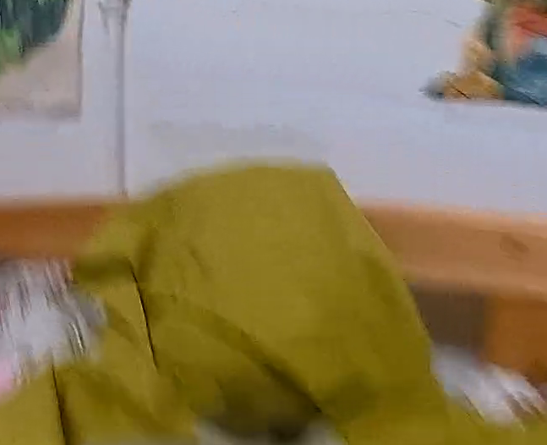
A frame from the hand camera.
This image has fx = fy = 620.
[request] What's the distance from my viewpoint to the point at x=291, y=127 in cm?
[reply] 56.2
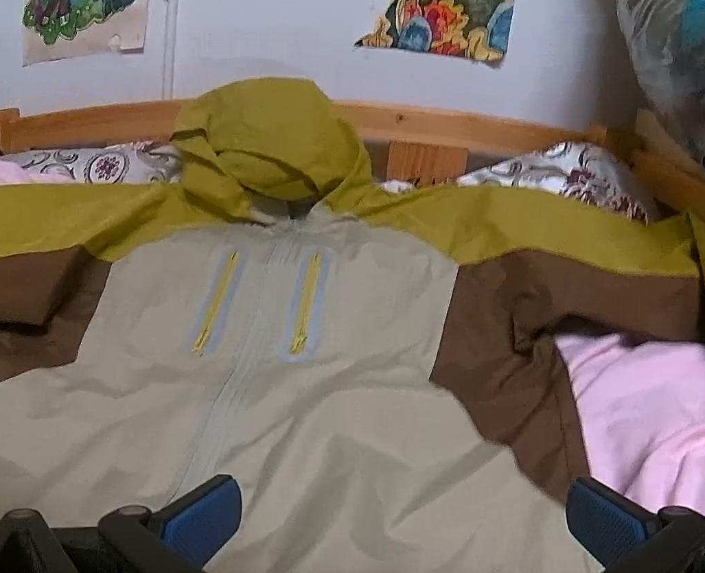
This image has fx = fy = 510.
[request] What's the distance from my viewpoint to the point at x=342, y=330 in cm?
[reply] 48.7
